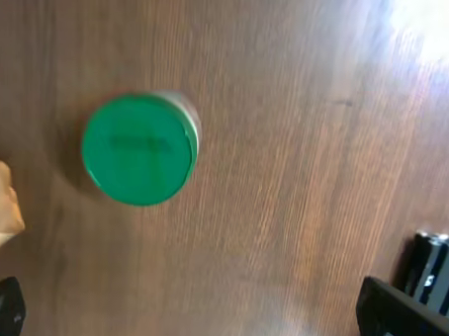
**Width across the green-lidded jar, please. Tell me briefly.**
6.8 centimetres or so.

